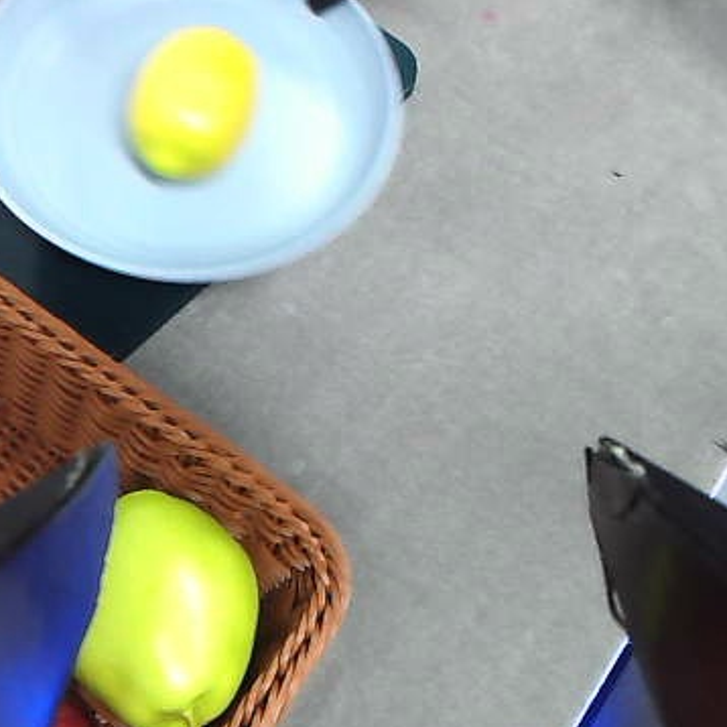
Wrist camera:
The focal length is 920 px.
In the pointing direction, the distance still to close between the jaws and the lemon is 34 centimetres.
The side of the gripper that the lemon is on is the left.
